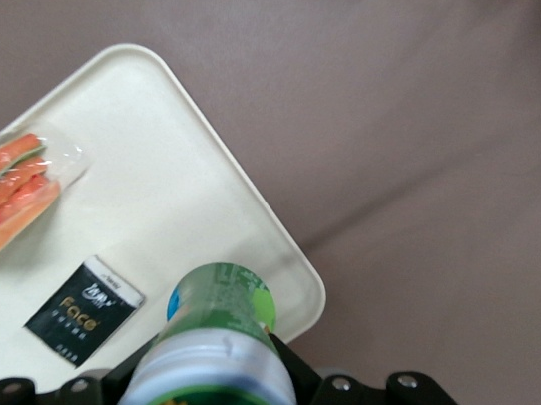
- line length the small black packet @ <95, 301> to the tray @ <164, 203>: 9.0 cm
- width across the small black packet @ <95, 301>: 5.3 cm
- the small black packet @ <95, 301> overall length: 7.4 cm
